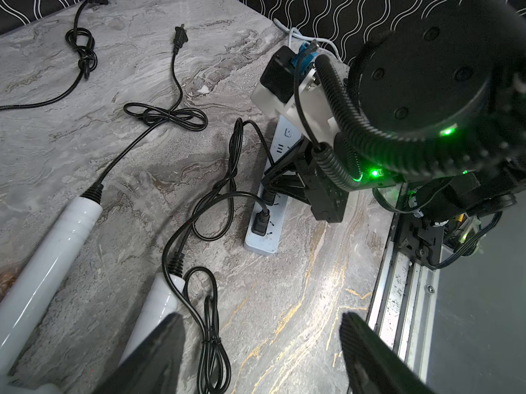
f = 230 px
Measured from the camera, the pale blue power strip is 11.9 in away.
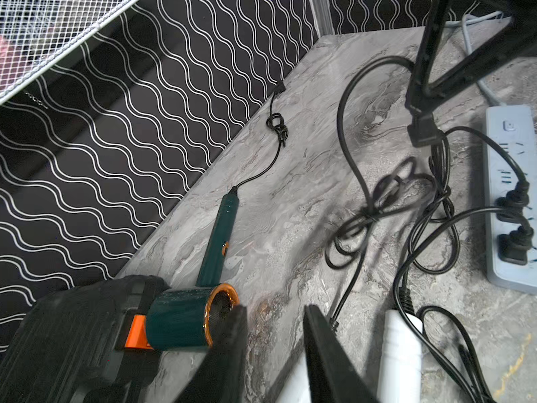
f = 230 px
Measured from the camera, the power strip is 11.5 in away.
